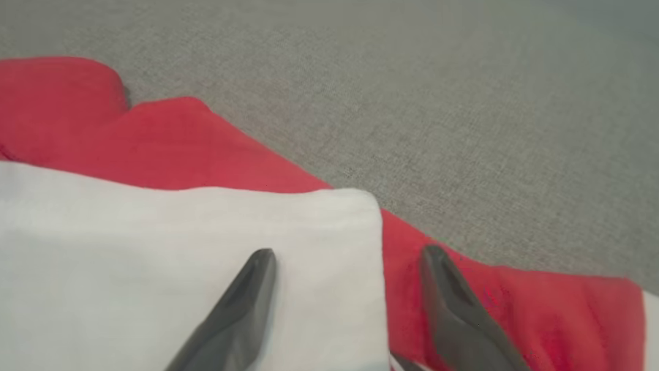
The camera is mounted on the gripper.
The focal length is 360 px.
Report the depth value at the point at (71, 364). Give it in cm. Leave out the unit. 8.9
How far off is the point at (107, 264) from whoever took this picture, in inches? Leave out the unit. 4.2
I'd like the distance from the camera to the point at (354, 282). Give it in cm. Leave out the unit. 10.4
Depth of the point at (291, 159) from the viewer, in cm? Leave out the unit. 14.4
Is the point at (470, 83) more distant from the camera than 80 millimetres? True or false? true
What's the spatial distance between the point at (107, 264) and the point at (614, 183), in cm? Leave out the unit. 18.1
